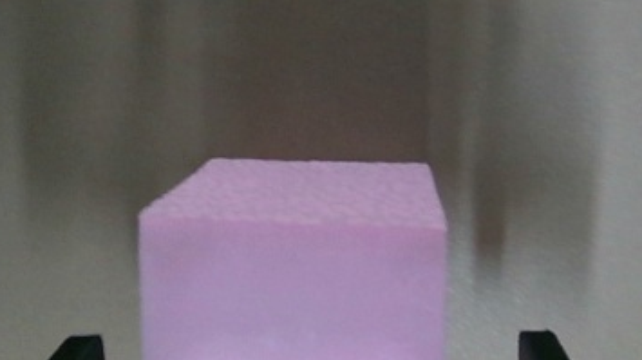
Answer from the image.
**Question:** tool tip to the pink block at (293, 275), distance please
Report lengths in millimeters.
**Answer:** About 41 millimeters.

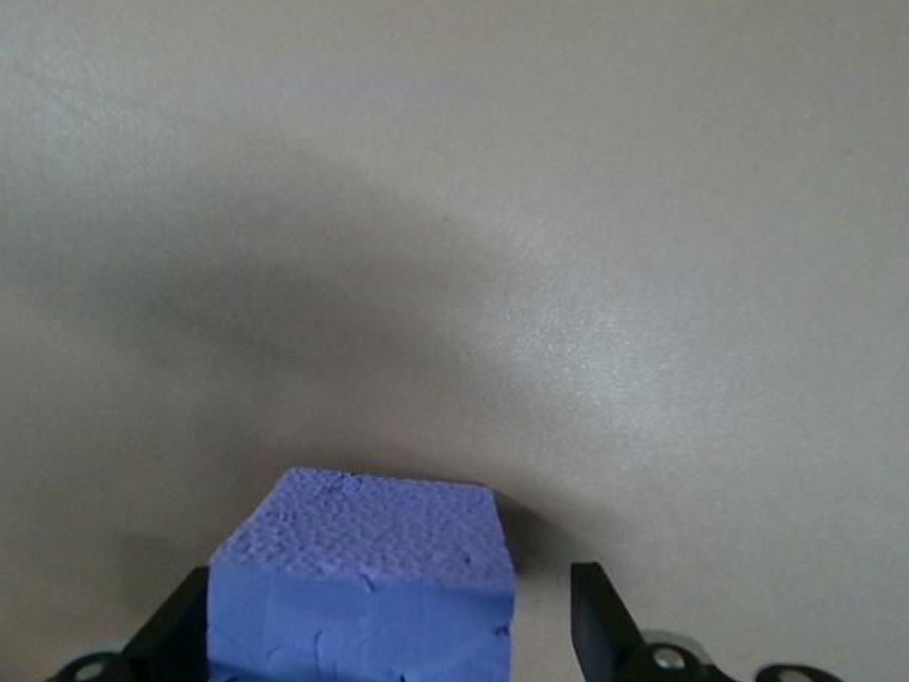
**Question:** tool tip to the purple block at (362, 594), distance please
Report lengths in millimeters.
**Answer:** About 60 millimeters.

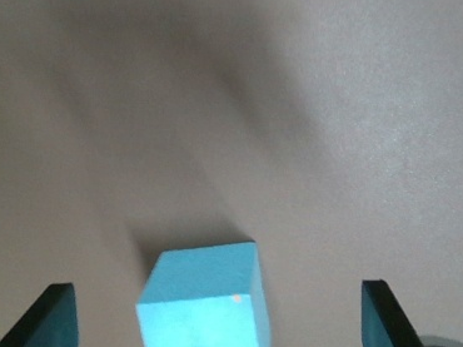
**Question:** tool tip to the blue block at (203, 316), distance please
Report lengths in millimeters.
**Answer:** About 91 millimeters.

